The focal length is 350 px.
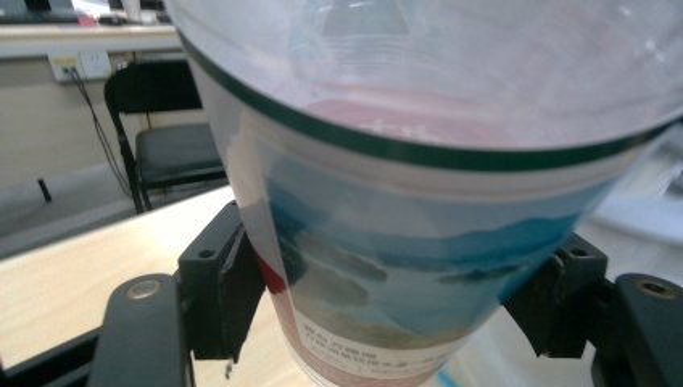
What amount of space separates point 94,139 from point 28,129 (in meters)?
0.183

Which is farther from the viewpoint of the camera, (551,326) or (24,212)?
(24,212)

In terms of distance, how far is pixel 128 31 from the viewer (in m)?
1.232

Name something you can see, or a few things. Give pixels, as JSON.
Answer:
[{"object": "bottle", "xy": [419, 186]}]

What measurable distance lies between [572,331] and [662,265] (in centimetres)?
12.4

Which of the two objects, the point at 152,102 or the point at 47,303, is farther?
the point at 152,102

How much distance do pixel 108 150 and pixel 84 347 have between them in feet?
4.947

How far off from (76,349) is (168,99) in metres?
1.012

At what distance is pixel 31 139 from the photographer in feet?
3.862

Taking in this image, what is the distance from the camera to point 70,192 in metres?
1.501

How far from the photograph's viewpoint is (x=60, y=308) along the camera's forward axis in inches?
14.63

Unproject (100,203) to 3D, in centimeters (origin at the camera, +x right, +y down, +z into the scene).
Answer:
(-100.4, 4.7, 145.2)

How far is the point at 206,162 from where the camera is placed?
1.102m

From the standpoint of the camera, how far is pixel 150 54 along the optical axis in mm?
1313

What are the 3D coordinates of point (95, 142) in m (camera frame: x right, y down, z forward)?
(-0.911, -0.187, 1.290)

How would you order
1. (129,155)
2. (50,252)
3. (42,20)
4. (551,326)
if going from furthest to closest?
1. (42,20)
2. (129,155)
3. (50,252)
4. (551,326)

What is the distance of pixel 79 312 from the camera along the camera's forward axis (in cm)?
37.1

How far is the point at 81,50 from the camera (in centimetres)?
114.9
